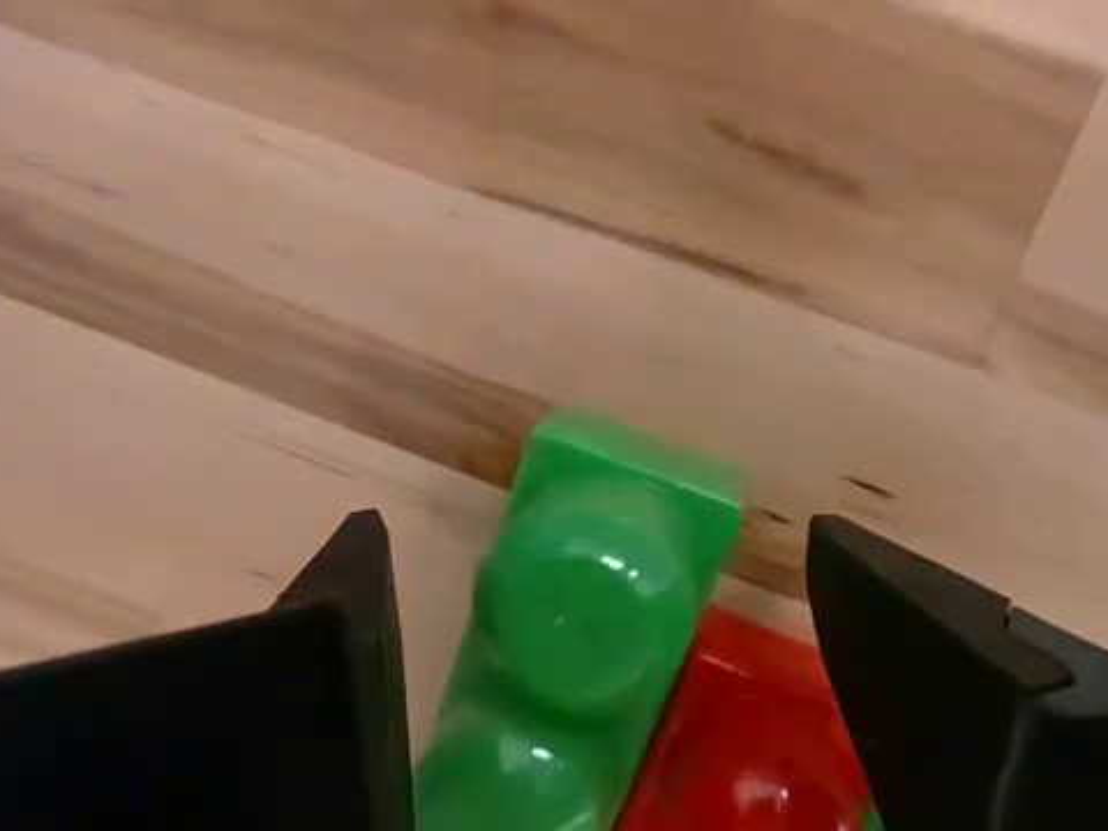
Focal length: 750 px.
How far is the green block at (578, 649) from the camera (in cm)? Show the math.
Real span ≈ 2.6 cm
Edges: (474, 608), (671, 687)
Apparent span = √((671 − 474)² + (687 − 608)²) = 212 px
Distance from the camera = focal length × real span ÷ apparent span = 750 × 2.6 ÷ 212 = 9.2 cm
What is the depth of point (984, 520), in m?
0.115
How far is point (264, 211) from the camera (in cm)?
12.1
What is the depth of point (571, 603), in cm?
8.7
